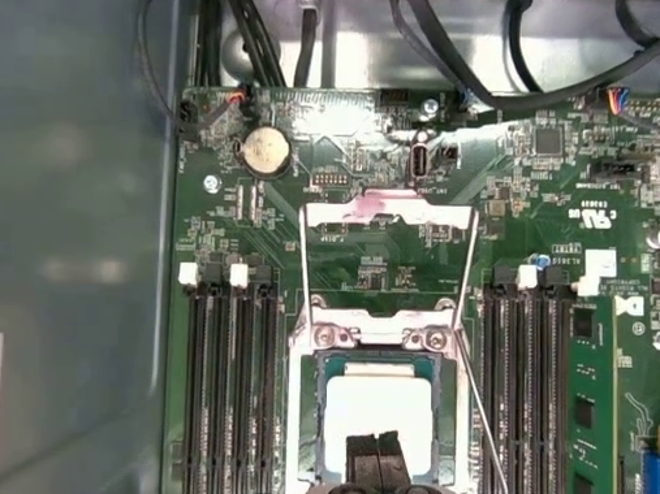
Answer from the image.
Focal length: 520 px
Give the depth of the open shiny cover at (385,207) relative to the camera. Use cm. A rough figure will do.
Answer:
22
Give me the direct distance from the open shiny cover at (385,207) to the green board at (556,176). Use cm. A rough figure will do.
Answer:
8
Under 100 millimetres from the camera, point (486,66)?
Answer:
no
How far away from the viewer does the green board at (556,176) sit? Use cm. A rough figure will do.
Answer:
22
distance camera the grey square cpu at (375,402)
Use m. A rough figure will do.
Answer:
0.21
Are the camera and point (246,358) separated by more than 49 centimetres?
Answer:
no
